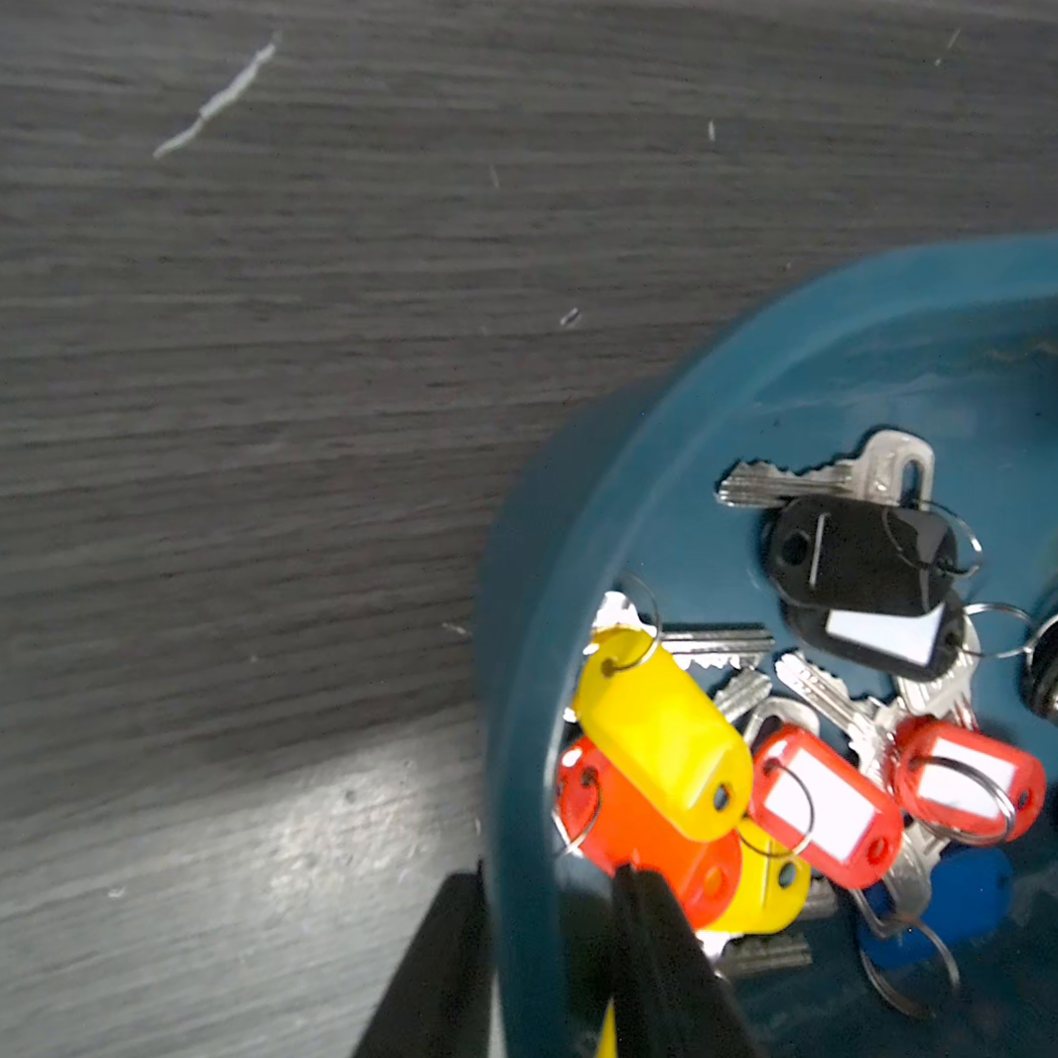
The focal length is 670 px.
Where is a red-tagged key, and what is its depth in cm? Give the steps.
Position in the image: (812, 800)
Edge pixels: (790, 848), (855, 768)
Span in the image = √((855 − 790)² + (848 − 768)²) = 103 px
Actual span ≈ 2.0 cm
Distance from the camera = focal length × actual span ÷ span in the image = 670 × 2.0 ÷ 103 = 13.0 cm
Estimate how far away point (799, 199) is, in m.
0.129
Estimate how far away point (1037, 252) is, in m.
0.076
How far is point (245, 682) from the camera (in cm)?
11.0
